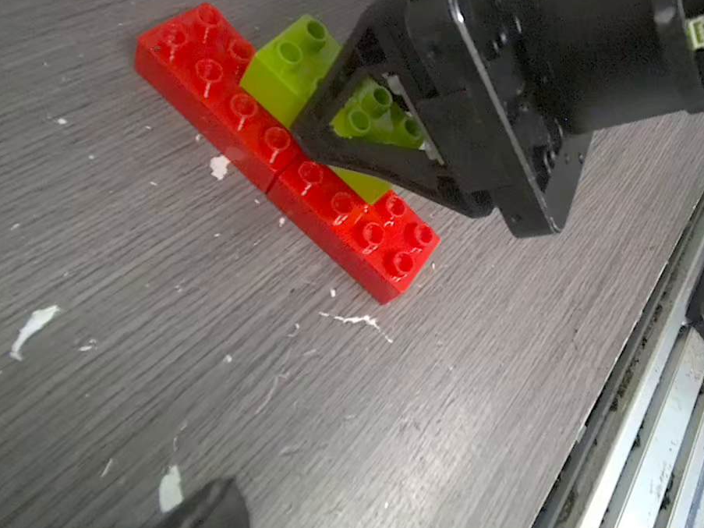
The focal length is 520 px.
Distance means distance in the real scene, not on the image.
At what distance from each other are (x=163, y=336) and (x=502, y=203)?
0.124 meters

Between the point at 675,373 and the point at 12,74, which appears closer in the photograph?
the point at 12,74

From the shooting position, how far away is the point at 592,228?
296 millimetres

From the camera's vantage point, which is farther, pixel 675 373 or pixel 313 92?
pixel 675 373

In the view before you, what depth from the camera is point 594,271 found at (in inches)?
11.29

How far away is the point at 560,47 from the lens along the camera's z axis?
11.6 centimetres

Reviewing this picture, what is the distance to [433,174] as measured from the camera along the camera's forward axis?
6.30 inches

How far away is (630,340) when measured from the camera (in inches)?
11.13

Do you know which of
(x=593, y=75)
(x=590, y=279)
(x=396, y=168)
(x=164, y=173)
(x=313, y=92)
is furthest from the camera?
(x=590, y=279)

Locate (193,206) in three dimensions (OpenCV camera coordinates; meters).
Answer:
(-0.055, -0.021, 0.213)

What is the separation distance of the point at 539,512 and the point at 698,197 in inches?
10.51

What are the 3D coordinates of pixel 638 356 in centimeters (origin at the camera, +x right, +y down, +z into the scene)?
(16.6, 5.2, 28.0)

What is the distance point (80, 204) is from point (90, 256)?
0.017 metres

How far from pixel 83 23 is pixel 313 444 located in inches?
6.62

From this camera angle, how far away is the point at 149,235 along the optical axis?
0.672ft

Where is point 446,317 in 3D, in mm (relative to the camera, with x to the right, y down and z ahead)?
(45, 22, 240)

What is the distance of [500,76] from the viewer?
11.4 centimetres

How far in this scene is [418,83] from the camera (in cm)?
12.7

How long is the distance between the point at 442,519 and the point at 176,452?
100 mm

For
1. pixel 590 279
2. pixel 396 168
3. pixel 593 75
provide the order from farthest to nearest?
pixel 590 279 > pixel 396 168 > pixel 593 75

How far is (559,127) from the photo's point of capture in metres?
0.134

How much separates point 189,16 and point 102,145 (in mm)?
54

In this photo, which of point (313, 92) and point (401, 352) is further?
point (401, 352)
